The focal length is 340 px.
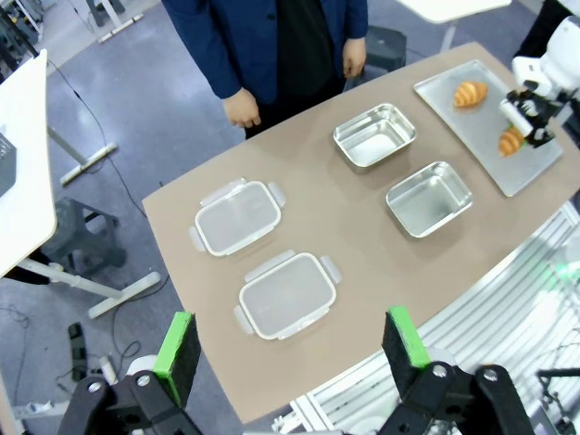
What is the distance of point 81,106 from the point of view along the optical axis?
7.299 feet

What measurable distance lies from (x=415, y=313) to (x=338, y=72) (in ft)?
2.327

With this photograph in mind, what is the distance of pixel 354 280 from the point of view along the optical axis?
695 mm

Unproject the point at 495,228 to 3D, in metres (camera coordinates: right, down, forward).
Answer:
(0.490, 0.024, 0.701)

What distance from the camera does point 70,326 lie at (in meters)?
1.553

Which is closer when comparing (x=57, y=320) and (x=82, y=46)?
(x=57, y=320)

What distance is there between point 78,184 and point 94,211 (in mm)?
487

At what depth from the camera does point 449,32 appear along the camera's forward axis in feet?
4.139

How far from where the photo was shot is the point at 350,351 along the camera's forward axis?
64.1 cm

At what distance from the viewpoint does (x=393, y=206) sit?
2.435ft

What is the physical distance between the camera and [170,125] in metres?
2.014

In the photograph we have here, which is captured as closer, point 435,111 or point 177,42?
point 435,111

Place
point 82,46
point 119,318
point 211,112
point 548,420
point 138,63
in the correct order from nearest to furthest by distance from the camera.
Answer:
point 548,420, point 119,318, point 211,112, point 138,63, point 82,46

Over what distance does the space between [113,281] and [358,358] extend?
153.0 cm

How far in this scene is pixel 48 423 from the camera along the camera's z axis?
53.25 inches

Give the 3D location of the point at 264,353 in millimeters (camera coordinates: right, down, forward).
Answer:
(-53, 282, 657)

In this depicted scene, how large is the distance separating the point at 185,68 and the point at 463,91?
2016mm

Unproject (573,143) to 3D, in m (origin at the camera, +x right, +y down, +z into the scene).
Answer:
(0.885, -0.239, 0.766)

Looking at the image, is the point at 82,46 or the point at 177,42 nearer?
the point at 177,42

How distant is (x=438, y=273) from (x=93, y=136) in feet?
7.646

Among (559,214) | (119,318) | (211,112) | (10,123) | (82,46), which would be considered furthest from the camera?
(82,46)

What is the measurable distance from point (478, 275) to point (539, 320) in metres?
0.322

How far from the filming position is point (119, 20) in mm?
2685
